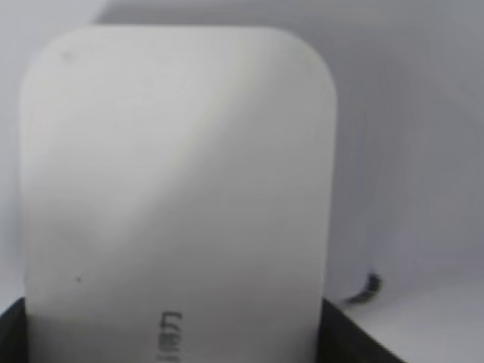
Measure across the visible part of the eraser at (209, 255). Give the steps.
True span ≈ 5.9 cm
Opposite edges: (24, 255), (325, 255)
Span in pixels = 325 - 24 = 301 px
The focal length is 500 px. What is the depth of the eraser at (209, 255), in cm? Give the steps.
Depth = focal length * true span / span in pixels = 500 * 5.9 / 301 = 9.8 cm
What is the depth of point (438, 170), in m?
0.13
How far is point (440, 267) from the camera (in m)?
0.14
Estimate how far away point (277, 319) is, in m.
0.10
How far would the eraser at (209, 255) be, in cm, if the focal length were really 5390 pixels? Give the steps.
Depth = focal length * true span / span in pixels = 5390 * 5.9 / 301 = 105.7 cm
